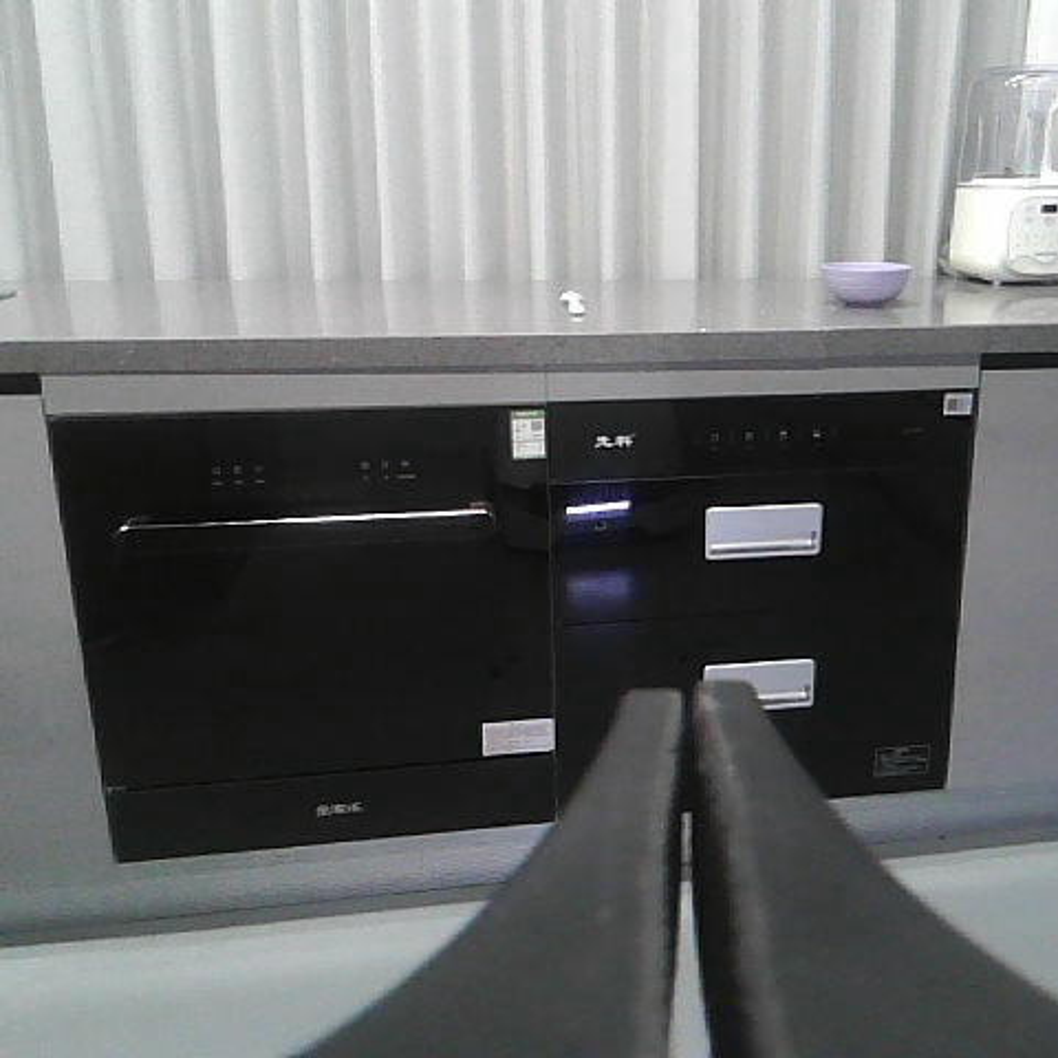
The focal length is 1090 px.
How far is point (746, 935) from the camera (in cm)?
7.4
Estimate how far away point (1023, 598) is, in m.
1.597
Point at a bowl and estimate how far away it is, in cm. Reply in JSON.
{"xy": [869, 285], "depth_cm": 158.6}
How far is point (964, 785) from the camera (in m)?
1.681
